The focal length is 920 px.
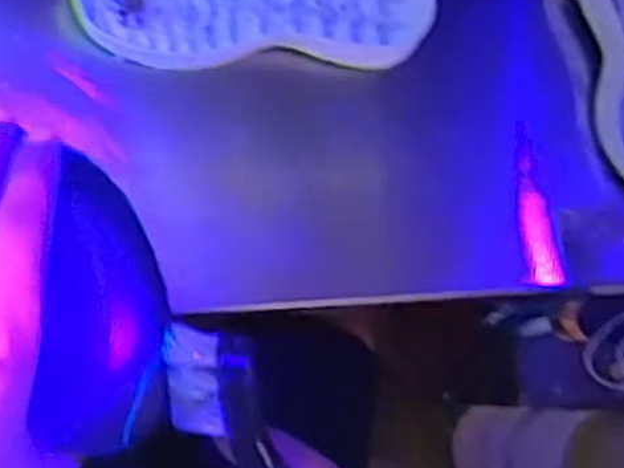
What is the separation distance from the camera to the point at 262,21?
1.686 ft

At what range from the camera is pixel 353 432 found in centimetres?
71.9

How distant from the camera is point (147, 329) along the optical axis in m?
0.278

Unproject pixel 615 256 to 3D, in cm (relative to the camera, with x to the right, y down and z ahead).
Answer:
(17.5, 1.1, 60.3)

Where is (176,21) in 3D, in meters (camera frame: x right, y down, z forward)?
(-0.074, -0.116, 0.496)

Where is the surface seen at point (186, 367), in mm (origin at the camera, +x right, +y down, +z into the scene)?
(-39, 40, 281)

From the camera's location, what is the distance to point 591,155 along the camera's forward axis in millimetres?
616

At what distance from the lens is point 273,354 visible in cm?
73.4

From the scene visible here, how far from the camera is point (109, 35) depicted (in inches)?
18.77

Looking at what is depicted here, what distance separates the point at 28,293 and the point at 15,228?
0.024 m

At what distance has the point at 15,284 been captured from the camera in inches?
10.32

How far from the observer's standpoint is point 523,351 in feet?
2.112

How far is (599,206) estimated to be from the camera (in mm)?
610
